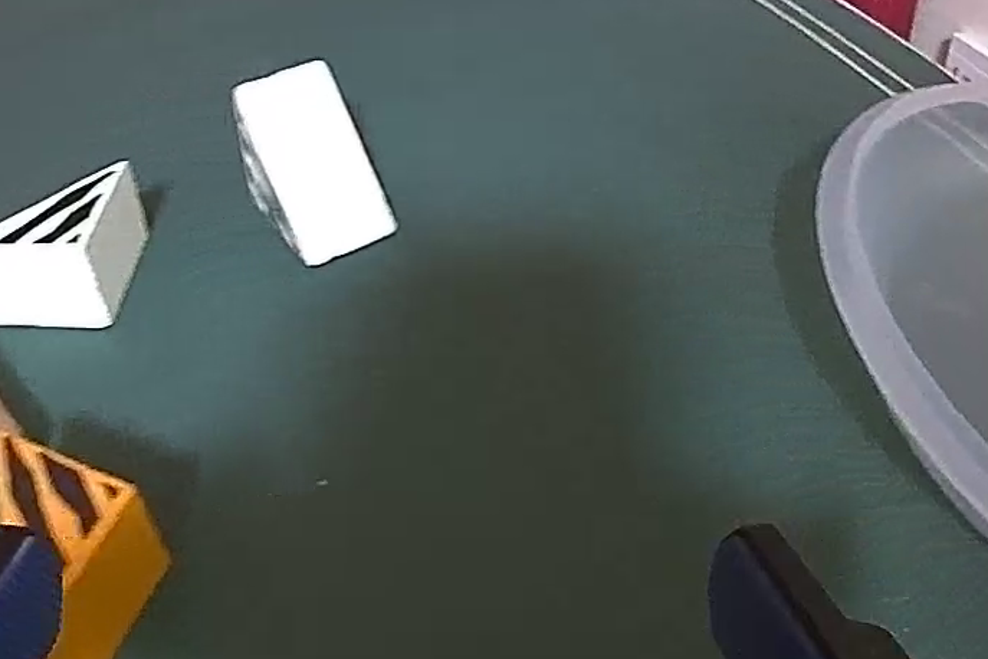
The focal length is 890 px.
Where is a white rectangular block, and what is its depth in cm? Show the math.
Position in the image: (315, 163)
Edge pixels: (269, 75), (346, 255)
Span in the image = √((346 - 269)² + (255 - 75)²) = 196 px
Actual span ≈ 5.9 cm
Distance = focal length · actual span / span in the image = 890 · 5.9 / 196 = 26.8 cm
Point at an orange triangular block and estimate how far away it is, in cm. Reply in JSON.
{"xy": [85, 553], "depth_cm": 15.8}
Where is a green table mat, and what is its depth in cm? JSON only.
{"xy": [529, 78], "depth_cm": 33.9}
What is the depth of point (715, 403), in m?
0.21
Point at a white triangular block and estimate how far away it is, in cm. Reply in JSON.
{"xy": [53, 253], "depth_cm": 22.8}
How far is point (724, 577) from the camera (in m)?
0.10
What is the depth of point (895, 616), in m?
0.17
